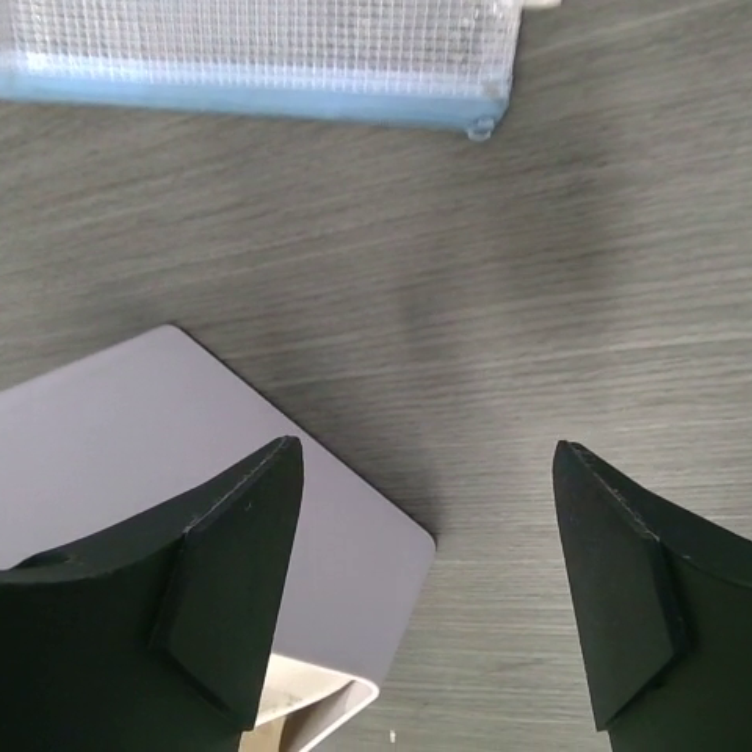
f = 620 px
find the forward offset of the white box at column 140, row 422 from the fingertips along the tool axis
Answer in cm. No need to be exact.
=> 3 cm
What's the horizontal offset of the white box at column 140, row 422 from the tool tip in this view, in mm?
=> left: 89 mm
